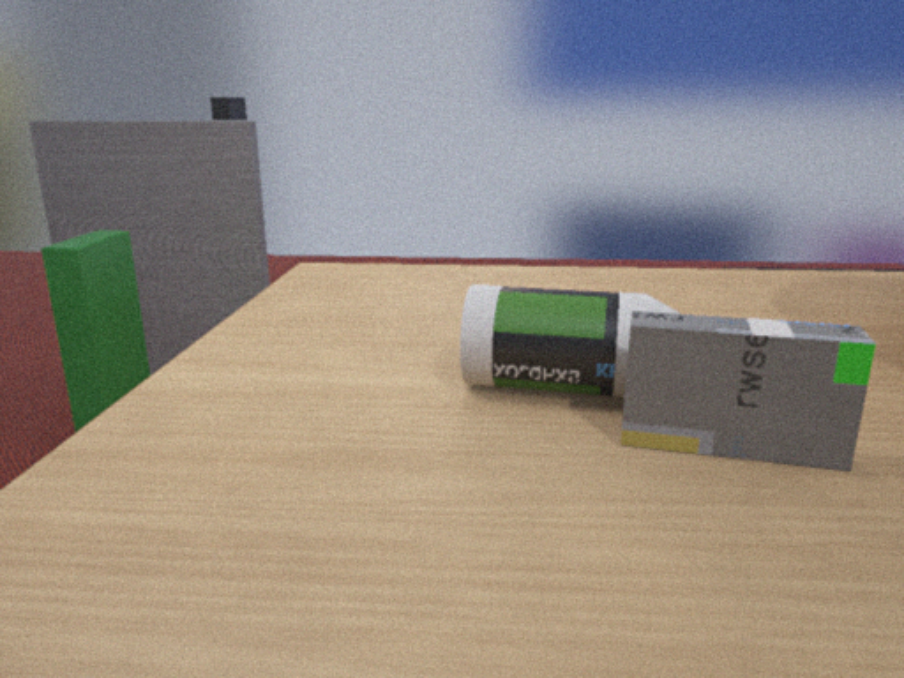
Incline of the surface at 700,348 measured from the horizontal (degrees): 90°
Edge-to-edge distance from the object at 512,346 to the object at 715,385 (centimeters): 1.3 centimeters
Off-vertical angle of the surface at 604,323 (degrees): 40°
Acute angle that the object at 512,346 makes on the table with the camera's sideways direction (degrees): 13°
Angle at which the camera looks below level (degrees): 18°
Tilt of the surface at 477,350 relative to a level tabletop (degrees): 89°
